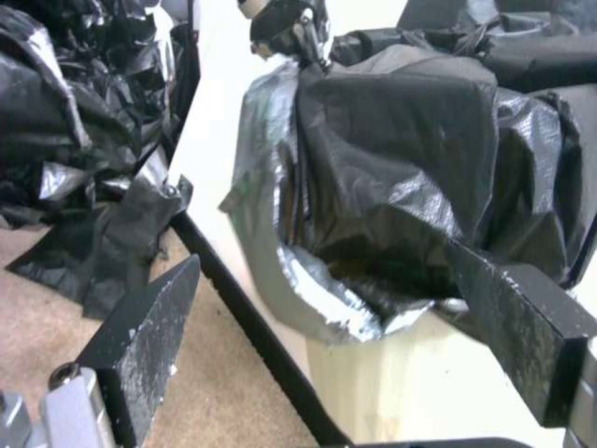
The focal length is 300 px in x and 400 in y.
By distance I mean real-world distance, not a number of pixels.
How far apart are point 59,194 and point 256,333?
0.424 m

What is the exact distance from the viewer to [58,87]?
1.397 ft

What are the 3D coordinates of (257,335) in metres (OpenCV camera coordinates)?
(-0.089, 0.176, 0.662)

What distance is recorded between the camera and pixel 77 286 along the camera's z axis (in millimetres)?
494

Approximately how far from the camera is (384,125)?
0.534ft

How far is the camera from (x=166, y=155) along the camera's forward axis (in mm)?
812

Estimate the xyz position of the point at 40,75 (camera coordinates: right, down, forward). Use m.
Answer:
(-0.358, -0.158, 0.413)

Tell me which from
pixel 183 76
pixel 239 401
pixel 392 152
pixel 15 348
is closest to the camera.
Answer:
pixel 392 152

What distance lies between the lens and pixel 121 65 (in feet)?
2.331

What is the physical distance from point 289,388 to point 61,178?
52.6 cm

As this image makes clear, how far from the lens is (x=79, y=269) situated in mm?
509

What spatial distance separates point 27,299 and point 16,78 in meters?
0.237

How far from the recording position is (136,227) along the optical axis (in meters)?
0.634

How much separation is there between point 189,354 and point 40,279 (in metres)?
0.251

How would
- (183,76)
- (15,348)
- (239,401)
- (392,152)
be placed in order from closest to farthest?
(392,152) → (15,348) → (239,401) → (183,76)

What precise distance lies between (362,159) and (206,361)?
49.8 centimetres

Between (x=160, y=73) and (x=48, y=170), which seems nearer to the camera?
(x=48, y=170)

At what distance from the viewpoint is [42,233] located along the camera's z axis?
53.0cm

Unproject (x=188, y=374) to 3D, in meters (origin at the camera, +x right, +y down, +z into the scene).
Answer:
(-0.190, 0.190, 0.521)

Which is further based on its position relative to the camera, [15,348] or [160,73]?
[160,73]

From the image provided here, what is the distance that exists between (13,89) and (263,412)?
0.534 meters

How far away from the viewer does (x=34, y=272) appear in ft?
1.553
